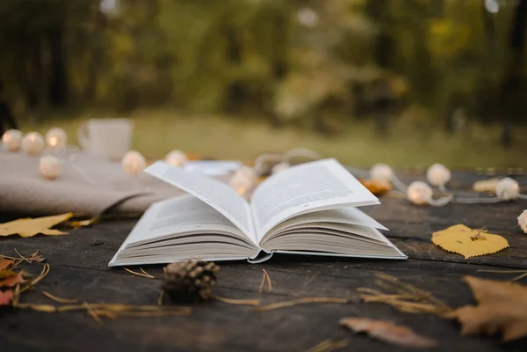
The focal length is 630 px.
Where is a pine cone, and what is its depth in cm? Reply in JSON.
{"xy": [190, 280], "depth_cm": 53.5}
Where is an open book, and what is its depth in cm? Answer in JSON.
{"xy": [259, 220], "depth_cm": 67.6}
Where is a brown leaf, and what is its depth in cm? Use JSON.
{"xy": [388, 332], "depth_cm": 49.4}
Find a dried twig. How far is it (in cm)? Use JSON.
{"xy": [300, 303], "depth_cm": 54.2}
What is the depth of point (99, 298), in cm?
55.0
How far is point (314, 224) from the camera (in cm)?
62.9
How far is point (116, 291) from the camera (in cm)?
56.3
